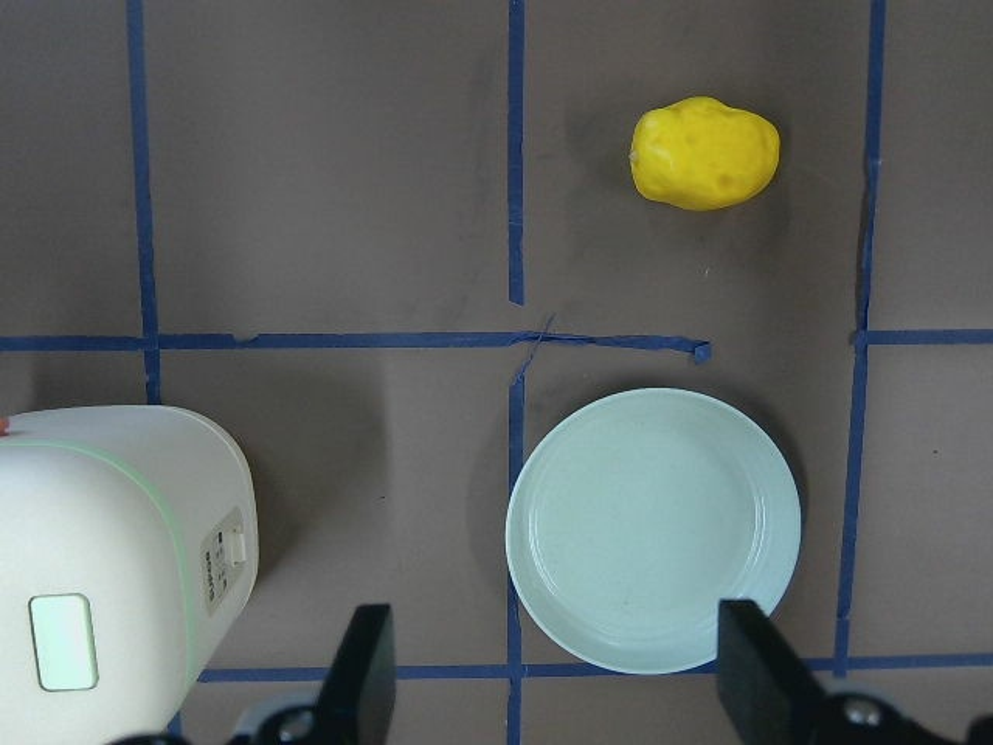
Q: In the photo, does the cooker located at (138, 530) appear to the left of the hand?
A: Yes
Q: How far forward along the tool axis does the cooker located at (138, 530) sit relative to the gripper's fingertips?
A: About 16.5 cm.
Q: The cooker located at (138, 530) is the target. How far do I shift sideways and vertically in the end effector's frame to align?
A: Left by 17.7 cm, down by 3.3 cm.
